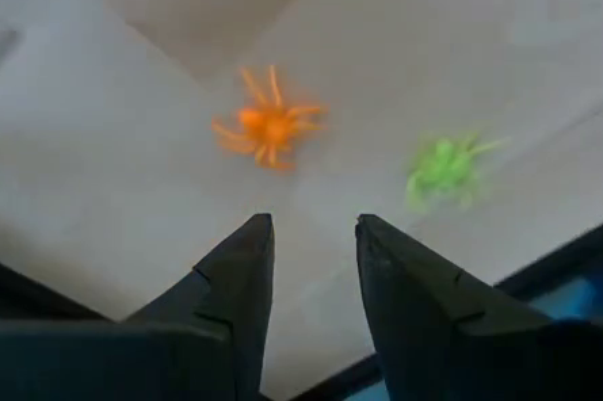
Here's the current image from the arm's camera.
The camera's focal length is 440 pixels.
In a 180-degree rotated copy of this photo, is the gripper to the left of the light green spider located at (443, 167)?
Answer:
No
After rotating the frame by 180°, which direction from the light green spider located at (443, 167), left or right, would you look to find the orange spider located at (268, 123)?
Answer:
Right
